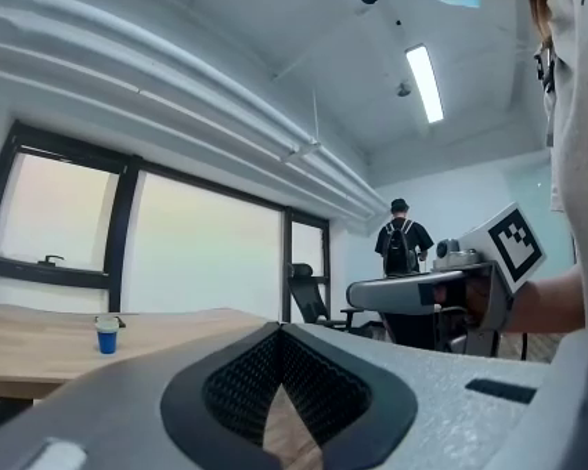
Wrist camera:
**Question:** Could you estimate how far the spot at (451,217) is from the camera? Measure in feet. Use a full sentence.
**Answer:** The spot at (451,217) appears at a camera distance of 9.3 feet.

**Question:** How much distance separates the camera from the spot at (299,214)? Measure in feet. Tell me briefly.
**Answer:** The spot at (299,214) is at a depth of 8.7 feet.

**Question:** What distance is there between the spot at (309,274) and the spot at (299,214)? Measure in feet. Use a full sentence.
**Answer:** Taking depth into account, the spot at (309,274) and the spot at (299,214) are 2.7 feet apart.

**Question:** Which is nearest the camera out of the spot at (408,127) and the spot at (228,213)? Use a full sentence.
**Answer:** Of the spot at (408,127) and the spot at (228,213), the one in front from the camera's view is the spot at (228,213).

